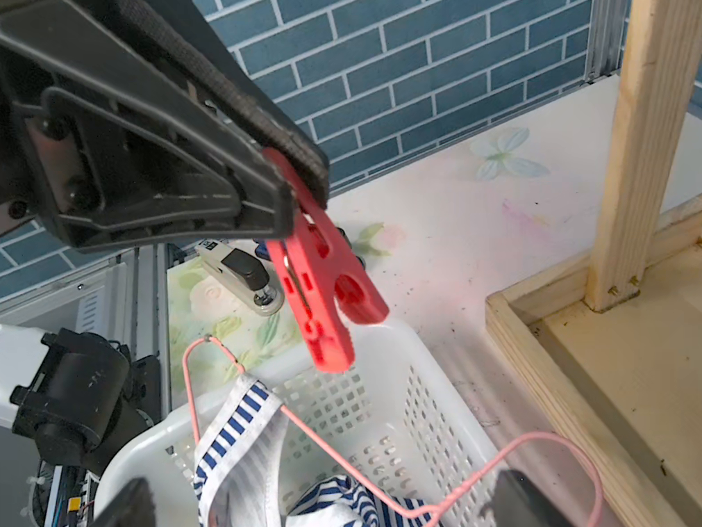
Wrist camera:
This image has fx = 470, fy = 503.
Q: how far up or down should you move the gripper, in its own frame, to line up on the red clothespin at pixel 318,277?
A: up by 1.2 inches
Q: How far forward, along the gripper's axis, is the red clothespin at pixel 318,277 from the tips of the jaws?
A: 1.1 inches
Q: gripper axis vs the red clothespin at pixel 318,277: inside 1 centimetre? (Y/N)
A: N
